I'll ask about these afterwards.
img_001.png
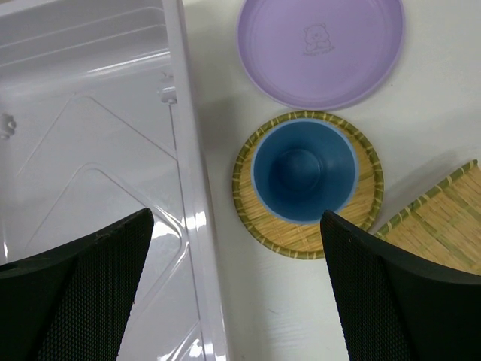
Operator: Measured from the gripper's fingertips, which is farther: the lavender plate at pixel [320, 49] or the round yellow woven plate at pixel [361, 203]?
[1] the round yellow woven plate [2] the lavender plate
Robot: 2
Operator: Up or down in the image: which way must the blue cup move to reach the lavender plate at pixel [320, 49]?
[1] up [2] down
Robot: 1
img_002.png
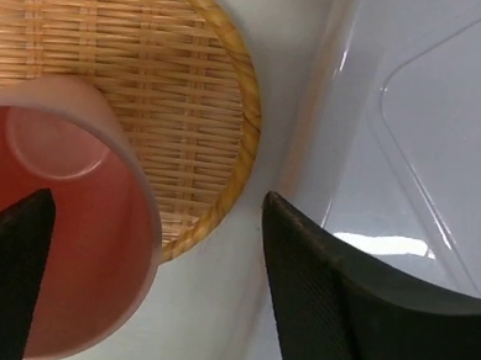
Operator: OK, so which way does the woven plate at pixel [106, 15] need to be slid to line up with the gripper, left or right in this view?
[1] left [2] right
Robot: 2
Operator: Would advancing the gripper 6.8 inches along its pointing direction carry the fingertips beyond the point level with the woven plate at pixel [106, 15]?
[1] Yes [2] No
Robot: 1
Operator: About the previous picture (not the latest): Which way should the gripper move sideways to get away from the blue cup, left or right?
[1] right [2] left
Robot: 2
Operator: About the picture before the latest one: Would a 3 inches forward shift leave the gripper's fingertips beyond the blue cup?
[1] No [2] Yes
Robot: 1
